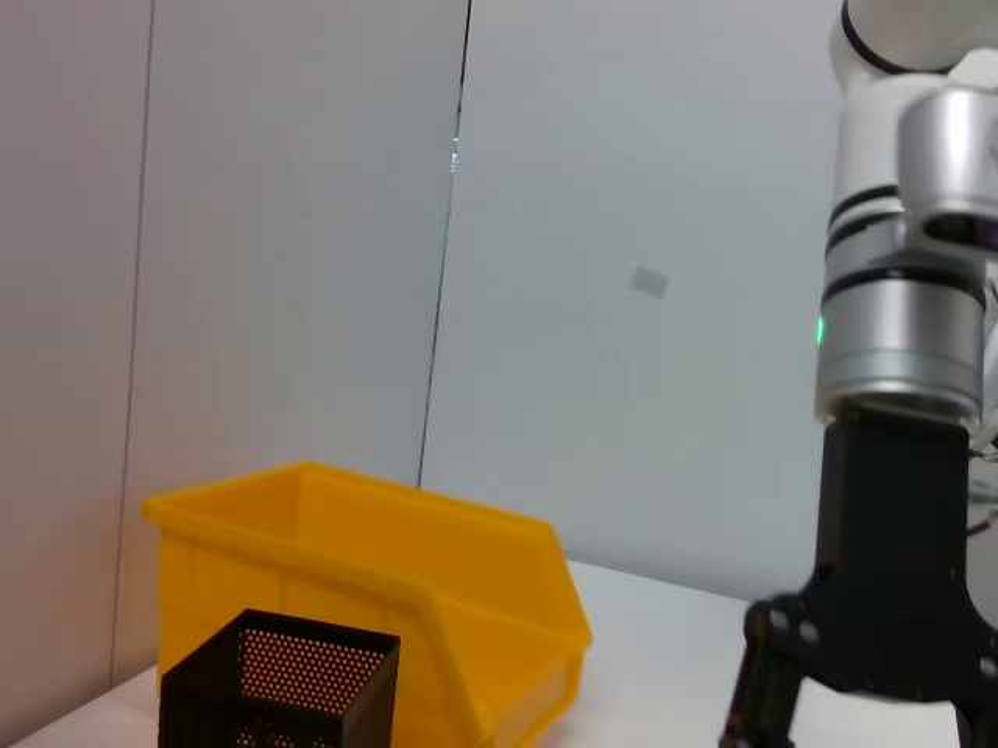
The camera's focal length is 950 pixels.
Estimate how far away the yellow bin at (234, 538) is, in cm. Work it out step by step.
Real size ≈ 23.9 cm
Opposite edges: (161, 555), (581, 663)
Size in pixels = √((581 − 161)² + (663 − 555)²) = 434 px
Depth = focal length × real size / size in pixels = 950 × 23.9 / 434 = 52.3 cm
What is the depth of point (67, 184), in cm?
48.1
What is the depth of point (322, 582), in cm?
46.7
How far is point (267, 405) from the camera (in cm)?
67.5
